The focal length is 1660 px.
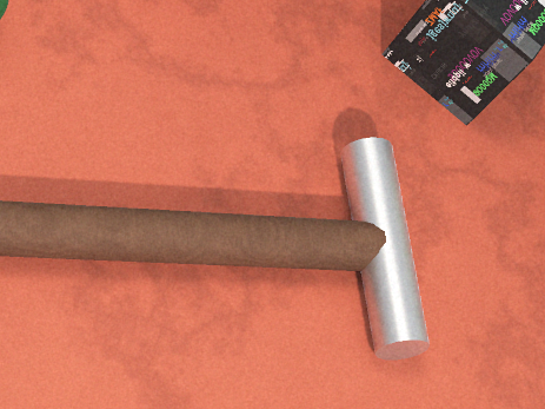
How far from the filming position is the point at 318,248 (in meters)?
0.799

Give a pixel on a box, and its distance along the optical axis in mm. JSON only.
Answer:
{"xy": [494, 14], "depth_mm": 848}

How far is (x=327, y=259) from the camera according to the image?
2.637 ft

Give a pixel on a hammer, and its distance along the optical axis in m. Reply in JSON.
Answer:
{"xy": [178, 237], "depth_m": 0.770}

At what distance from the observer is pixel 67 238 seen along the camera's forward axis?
74.8 centimetres

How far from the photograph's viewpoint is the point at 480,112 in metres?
0.911

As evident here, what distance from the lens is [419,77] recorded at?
89.6 centimetres

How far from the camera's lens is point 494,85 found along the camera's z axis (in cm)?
87.1
